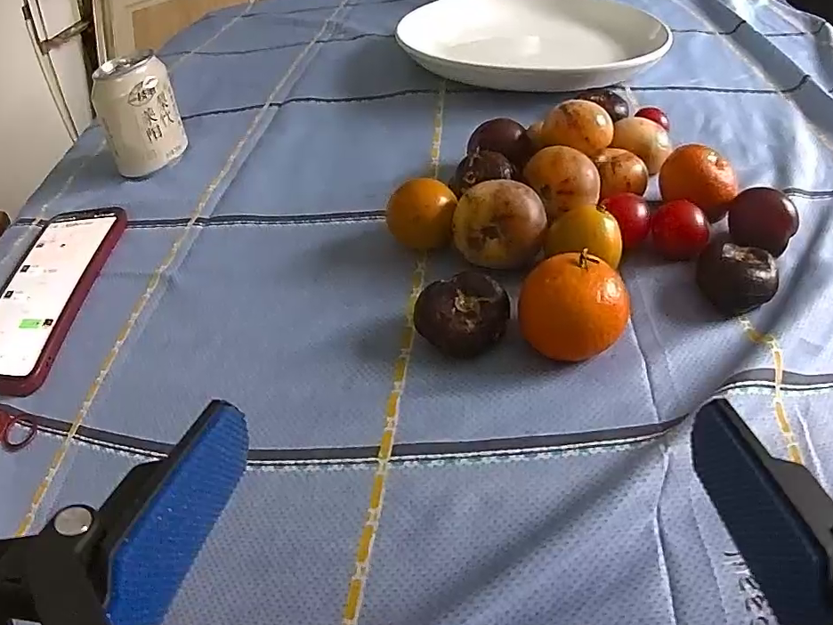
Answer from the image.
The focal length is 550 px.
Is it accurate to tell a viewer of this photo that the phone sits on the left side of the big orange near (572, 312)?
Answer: yes
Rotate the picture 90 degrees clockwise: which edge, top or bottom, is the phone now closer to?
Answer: top
